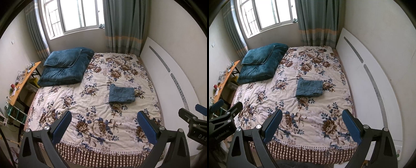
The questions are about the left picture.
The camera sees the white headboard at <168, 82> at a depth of 0.694 m.
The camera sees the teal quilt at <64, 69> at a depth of 1.033 m.
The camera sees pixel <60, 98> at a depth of 0.882 m.
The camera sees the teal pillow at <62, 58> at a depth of 1.070 m.
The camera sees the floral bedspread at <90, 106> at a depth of 0.823 m.
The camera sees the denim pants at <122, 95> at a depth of 0.834 m.
